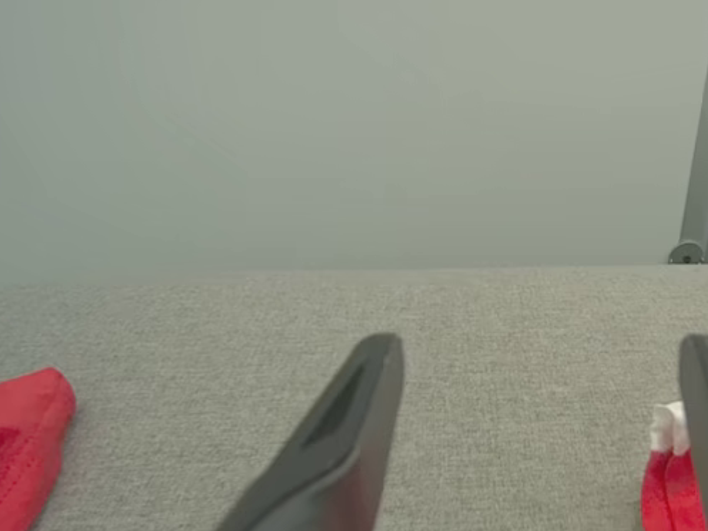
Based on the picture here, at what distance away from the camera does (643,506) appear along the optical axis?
20.1cm

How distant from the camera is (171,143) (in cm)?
66.2

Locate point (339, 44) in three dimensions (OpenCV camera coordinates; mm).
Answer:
(-8, -181, 604)

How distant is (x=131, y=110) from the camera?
25.73 inches

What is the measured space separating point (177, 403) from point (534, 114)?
1.426 ft

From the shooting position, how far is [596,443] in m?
0.232

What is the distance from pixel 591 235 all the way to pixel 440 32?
233mm

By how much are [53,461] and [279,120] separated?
0.432 metres

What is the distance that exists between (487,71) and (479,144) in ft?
0.209

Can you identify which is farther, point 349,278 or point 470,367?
point 349,278

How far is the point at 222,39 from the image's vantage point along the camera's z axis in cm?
61.5

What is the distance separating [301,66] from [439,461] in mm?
452

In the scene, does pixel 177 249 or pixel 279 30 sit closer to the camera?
pixel 279 30

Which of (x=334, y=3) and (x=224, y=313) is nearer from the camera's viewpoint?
(x=224, y=313)

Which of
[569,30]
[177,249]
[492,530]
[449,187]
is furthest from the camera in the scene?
[177,249]

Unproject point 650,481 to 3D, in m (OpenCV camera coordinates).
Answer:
(0.095, 0.070, 0.207)

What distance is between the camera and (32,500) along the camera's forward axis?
23.6cm

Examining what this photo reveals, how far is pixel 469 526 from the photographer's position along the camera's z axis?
208 mm

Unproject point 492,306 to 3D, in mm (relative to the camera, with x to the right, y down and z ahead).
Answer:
(66, 19, 327)

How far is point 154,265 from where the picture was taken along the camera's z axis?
0.721m

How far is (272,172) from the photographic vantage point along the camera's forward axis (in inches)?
26.07

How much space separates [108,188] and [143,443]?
0.465 m

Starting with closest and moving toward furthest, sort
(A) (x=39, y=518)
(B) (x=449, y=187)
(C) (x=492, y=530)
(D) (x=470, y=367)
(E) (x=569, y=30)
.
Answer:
(C) (x=492, y=530)
(A) (x=39, y=518)
(D) (x=470, y=367)
(E) (x=569, y=30)
(B) (x=449, y=187)
